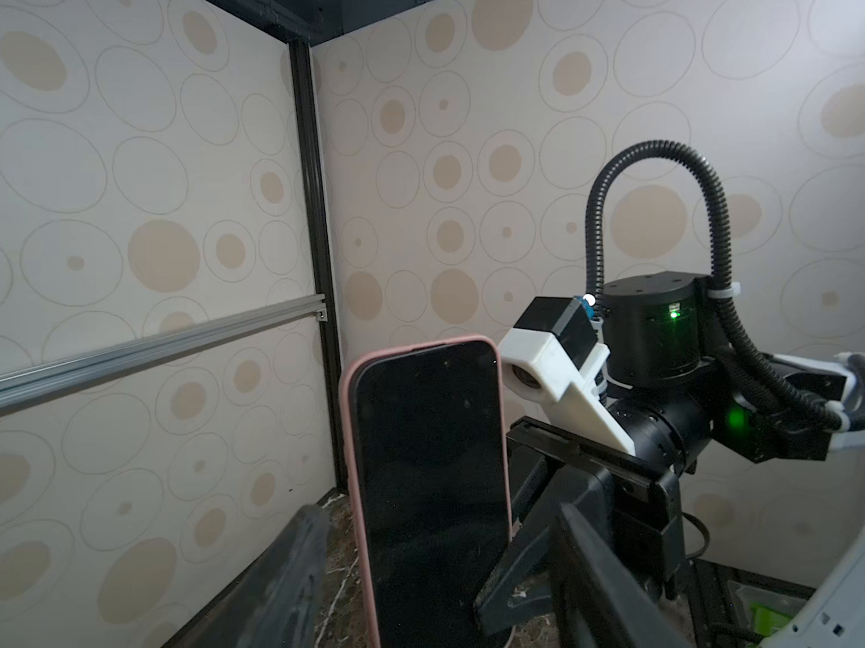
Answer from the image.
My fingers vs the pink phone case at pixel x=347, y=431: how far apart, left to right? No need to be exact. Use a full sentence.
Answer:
The lateral offset of the pink phone case at pixel x=347, y=431 from the gripper fingertips is 0.03 meters left.
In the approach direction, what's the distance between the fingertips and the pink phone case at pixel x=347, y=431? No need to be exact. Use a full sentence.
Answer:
The along-axis distance from the fingertips to the pink phone case at pixel x=347, y=431 works out to 0.05 meters.
